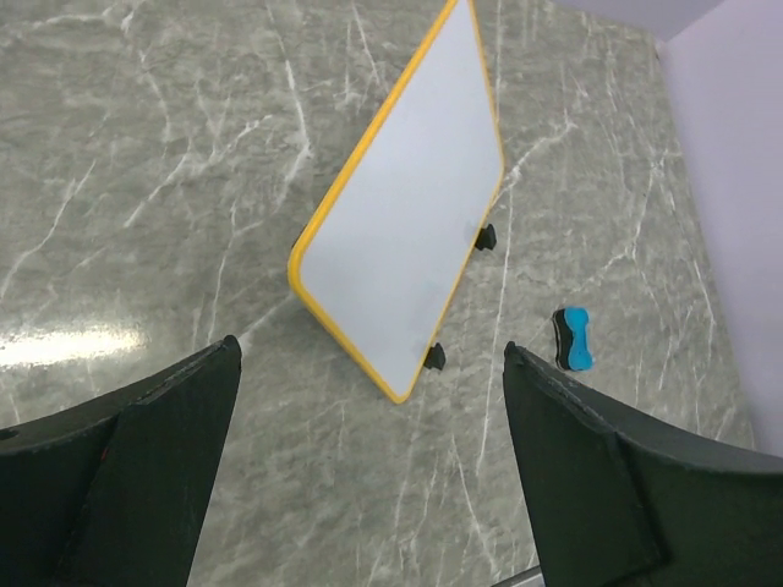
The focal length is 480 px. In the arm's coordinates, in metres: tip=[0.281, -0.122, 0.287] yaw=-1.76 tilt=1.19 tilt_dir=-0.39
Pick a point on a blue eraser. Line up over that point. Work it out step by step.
Blue eraser: at (575, 357)
Going straight down, the gripper lands at: (226, 395)
Gap right in the picture ≈ 0.369 m
Gap up in the picture ≈ 0.056 m
Picture right, in the arm's axes = (cos(yaw), sin(yaw)) = (cos(-1.76), sin(-1.76)) = (-0.188, -0.982)
Picture up, in the arm's axes = (-sin(yaw), cos(yaw)) = (0.982, -0.188)
Move = gap right * picture right + gap up * picture up = 0.369 * (-0.188, -0.982) + 0.056 * (0.982, -0.188) = (-0.014, -0.373) m
Target = tip + move = (0.281, -0.122) + (-0.014, -0.373) = (0.267, -0.495) m
Length of the move = sqrt((-0.014)^2 + (-0.373)^2) = 0.373 m
Lined up before the move (within 0.02 m)? 0.373 >= 0.02, so no
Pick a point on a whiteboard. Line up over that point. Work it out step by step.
Whiteboard: at (379, 257)
Going straight down, the gripper lands at: (226, 395)
Gap right in the picture ≈ 0.082 m
Gap up in the picture ≈ 0.099 m
Picture right, in the arm's axes = (cos(yaw), sin(yaw)) = (cos(-1.76), sin(-1.76)) = (-0.188, -0.982)
Picture up, in the arm's axes = (-sin(yaw), cos(yaw)) = (0.982, -0.188)
Move = gap right * picture right + gap up * picture up = 0.082 * (-0.188, -0.982) + 0.099 * (0.982, -0.188) = (0.082, -0.099) m
Target = tip + move = (0.281, -0.122) + (0.082, -0.099) = (0.363, -0.221) m
Length of the move = sqrt(0.082^2 + (-0.099)^2) = 0.129 m
Lined up before the move (within 0.02 m)? 0.129 >= 0.02, so no
